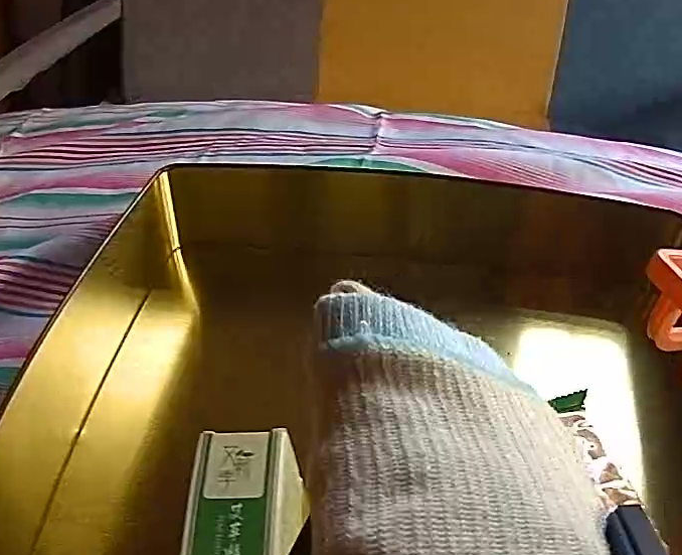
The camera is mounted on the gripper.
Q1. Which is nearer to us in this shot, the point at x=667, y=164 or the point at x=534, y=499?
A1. the point at x=534, y=499

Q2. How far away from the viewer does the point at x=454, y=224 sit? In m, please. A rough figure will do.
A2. about 0.31 m

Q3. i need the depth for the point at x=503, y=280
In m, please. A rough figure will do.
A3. about 0.31 m

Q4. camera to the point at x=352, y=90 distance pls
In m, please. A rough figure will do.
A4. about 0.99 m

